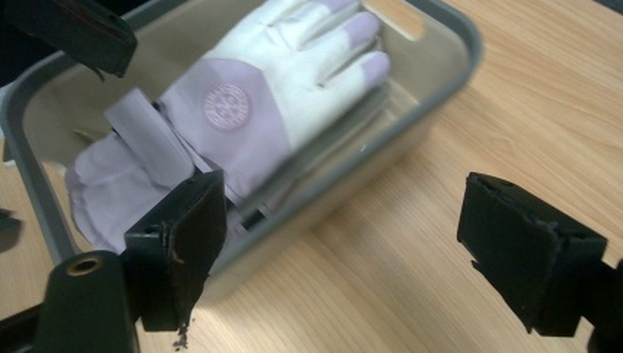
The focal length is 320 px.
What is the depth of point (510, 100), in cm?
27.1
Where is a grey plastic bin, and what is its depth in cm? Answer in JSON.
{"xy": [58, 100], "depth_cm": 22.7}
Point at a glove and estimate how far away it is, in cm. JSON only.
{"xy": [288, 71], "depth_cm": 21.0}
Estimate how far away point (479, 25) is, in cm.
30.7
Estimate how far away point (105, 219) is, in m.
0.182
